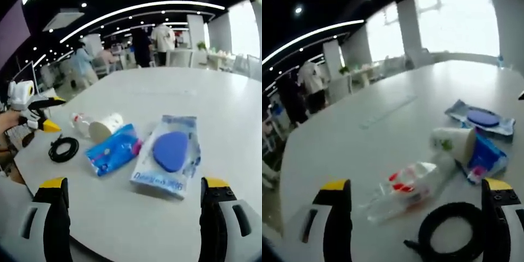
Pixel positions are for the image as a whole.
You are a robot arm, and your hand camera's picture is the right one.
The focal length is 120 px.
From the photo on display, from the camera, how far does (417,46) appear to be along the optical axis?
93.03 inches

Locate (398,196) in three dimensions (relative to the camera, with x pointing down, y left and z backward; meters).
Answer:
(0.089, -0.005, -0.150)

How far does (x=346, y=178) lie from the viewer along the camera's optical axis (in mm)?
259

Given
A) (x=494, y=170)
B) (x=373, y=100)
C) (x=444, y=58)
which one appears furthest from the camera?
(x=444, y=58)

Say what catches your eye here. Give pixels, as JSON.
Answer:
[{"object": "coiled black cable", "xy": [452, 234]}, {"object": "crumpled clear plastic bottle", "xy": [409, 187]}]

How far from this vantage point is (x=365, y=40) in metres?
3.542

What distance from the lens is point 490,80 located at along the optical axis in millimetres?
565

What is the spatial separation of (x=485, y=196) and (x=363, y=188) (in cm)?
22.1

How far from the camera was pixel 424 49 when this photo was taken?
141.4 cm

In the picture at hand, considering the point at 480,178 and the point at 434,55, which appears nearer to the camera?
the point at 480,178

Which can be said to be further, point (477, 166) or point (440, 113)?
point (440, 113)

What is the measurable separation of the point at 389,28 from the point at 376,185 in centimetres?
390.7

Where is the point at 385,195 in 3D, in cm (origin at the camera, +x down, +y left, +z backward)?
(8.9, 1.4, -15.3)

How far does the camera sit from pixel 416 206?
0.567ft

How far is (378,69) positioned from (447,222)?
10.891 ft

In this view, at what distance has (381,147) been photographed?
319 millimetres

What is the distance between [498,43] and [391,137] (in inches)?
91.63

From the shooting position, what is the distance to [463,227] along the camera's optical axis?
0.115m
